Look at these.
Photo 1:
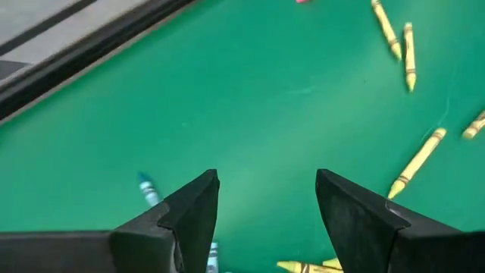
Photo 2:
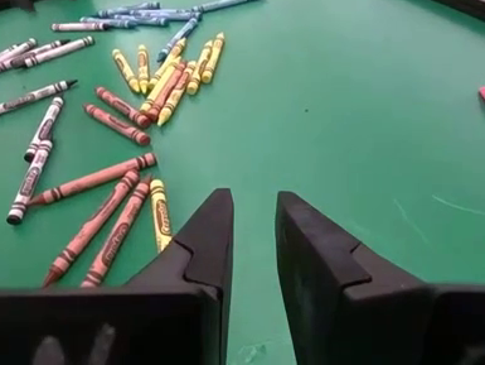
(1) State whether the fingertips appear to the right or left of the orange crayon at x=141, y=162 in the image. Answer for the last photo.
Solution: right
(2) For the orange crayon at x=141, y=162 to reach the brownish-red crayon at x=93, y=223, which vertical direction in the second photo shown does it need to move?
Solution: down
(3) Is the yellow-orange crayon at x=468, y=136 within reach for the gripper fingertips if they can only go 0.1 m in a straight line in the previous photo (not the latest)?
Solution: nope
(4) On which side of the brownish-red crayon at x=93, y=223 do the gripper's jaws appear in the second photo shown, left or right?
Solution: right
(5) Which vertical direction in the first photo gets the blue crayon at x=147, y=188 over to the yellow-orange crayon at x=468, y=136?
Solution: up
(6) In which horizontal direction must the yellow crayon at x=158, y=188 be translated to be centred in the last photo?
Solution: right
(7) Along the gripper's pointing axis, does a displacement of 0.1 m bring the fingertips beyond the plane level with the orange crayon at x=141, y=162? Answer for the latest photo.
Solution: nope
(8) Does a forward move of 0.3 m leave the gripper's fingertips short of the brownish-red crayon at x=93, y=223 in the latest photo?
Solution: nope
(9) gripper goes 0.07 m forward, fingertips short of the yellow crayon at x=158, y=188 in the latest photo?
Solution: yep
